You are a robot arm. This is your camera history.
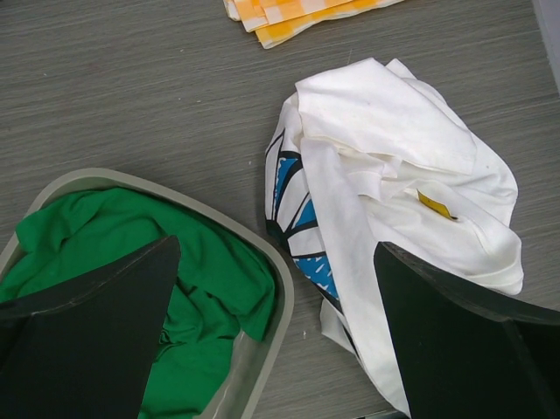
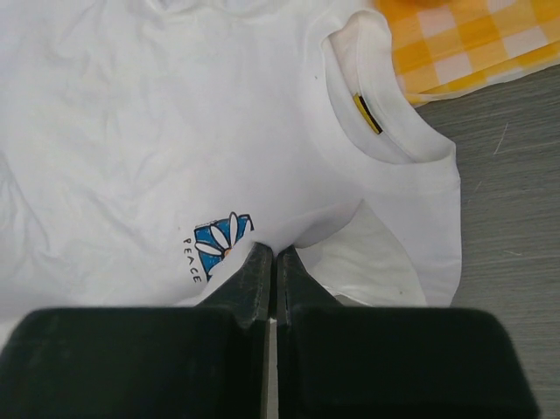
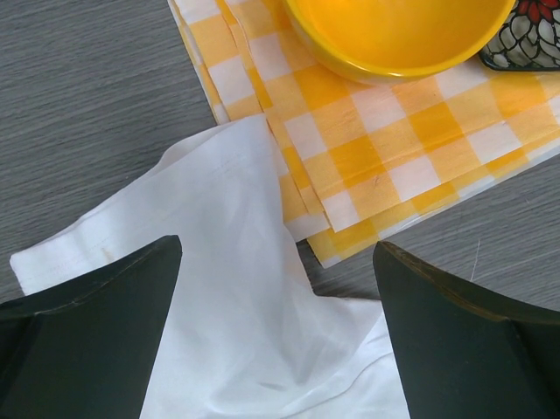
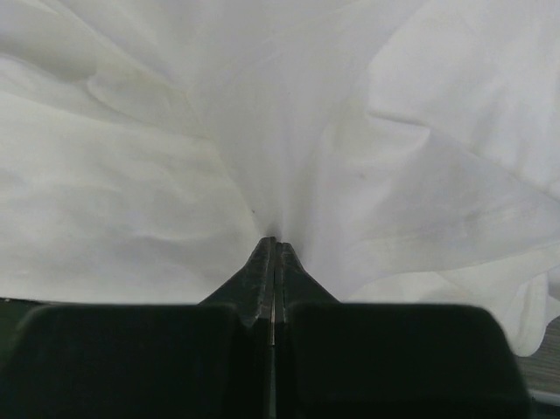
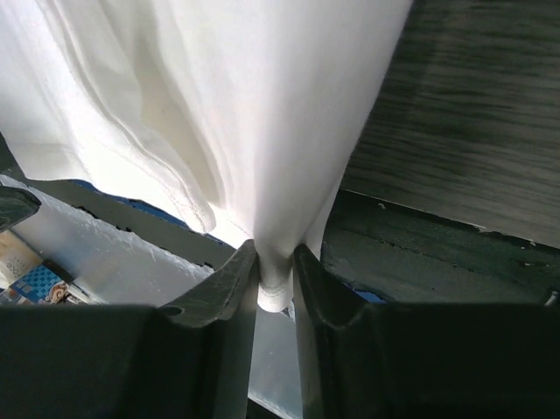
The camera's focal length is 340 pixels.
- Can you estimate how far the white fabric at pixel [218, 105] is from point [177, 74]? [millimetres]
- 17 millimetres
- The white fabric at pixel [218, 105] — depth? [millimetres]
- 112 millimetres
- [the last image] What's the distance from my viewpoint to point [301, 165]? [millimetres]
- 108 millimetres
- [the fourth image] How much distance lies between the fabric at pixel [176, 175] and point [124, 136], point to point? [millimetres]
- 28 millimetres
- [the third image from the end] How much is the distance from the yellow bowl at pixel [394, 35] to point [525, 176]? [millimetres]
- 124 millimetres
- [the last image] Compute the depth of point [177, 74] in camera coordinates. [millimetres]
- 110 millimetres
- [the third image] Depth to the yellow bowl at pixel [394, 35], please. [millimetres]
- 195 millimetres
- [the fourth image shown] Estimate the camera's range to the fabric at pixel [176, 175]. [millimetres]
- 162 millimetres
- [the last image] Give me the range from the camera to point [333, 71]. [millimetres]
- 85 millimetres
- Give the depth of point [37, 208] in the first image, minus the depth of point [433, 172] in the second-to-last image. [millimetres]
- 120 millimetres
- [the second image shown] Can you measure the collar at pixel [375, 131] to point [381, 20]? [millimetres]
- 96 millimetres
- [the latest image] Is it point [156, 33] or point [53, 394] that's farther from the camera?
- Point [156, 33]
